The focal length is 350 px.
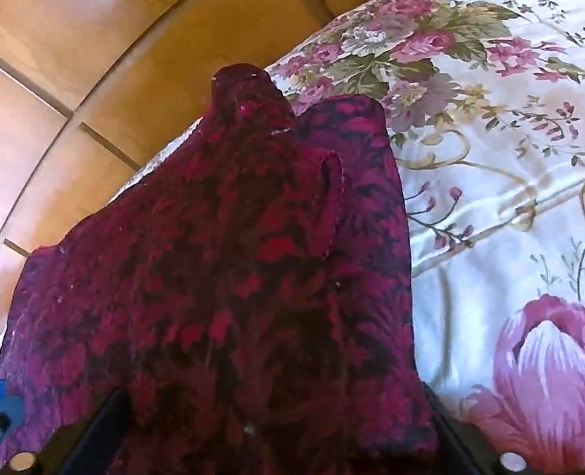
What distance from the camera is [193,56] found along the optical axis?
0.449 m

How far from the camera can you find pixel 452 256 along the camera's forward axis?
122mm

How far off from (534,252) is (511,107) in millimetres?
94

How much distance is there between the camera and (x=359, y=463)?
0.230 ft

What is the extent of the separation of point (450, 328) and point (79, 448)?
0.116 metres

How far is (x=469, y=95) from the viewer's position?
176mm

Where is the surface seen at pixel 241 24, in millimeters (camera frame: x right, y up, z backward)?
(-63, 301, -427)

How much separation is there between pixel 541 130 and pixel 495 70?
71mm

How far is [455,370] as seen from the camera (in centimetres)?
9.5

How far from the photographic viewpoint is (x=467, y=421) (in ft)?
0.273

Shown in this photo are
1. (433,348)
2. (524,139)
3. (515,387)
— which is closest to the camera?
(515,387)

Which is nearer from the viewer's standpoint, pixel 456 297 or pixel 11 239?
pixel 456 297

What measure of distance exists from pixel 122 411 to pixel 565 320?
140 millimetres

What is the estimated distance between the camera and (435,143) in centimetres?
16.7

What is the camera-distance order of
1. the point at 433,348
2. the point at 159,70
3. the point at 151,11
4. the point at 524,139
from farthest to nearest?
the point at 159,70 > the point at 151,11 > the point at 524,139 > the point at 433,348

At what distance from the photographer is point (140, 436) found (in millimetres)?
88

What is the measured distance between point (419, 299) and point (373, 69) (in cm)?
20.6

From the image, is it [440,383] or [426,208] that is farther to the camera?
[426,208]

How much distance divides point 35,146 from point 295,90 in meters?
0.493

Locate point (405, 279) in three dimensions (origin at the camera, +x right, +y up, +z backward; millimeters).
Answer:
(38, -13, -114)

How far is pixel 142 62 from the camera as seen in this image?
441 millimetres

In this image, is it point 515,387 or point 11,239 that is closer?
point 515,387

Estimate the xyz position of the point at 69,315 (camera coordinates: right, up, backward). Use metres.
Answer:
(-0.110, -0.035, -0.147)
